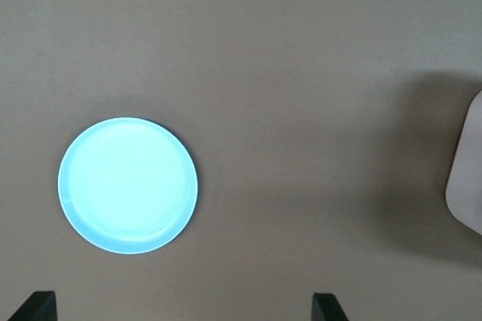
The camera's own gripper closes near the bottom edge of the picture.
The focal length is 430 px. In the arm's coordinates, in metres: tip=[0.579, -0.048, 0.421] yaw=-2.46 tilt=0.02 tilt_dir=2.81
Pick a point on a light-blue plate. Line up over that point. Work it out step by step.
Light-blue plate: pixel (126, 172)
Spot straight below the gripper: (200, 166)
Error right in the image ~ -0.100 m
Error up in the image ~ -0.004 m
Image right, in the arm's axes = (cos(yaw), sin(yaw)) = (cos(-2.46), sin(-2.46)) = (-0.777, -0.630)
Image up, in the arm's axes = (-sin(yaw), cos(yaw)) = (0.630, -0.777)
Move = error right * image right + error up * image up = -0.100 * (-0.777, -0.630) + (-0.004) * (0.630, -0.777) = (0.075, 0.066) m
New position = tip + move = (0.579, -0.048) + (0.075, 0.066) = (0.654, 0.018) m
Length of the move = sqrt(0.075**2 + 0.066**2) = 0.100 m
Already lined up (within 0.02 m)? 0.100 >= 0.02, so no
